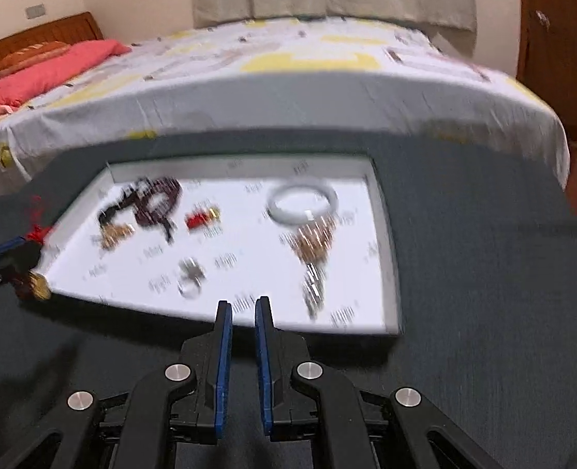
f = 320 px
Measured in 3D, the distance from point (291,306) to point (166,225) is 154 mm.
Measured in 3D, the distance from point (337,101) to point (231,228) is 307 mm.
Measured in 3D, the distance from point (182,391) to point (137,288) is 195 mm.
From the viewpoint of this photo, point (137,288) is 242 mm away.
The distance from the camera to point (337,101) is 474 mm.
